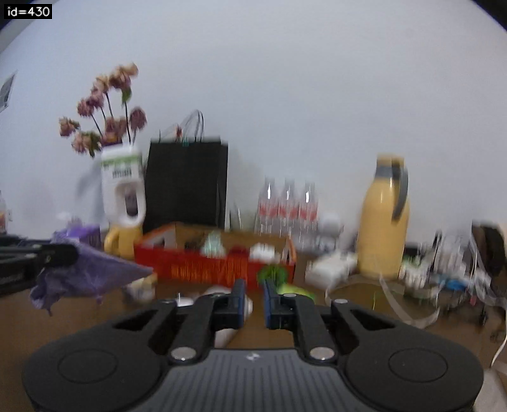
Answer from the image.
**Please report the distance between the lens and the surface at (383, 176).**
52.8 centimeters

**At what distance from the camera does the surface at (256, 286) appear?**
43.0 centimeters

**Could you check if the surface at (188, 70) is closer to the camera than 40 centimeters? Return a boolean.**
false

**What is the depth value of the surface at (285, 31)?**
62.2 centimeters

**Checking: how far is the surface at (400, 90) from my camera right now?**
61.7 centimeters

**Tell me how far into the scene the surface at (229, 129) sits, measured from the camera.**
72.8 centimeters

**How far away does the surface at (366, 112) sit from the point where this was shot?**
65.8 centimeters

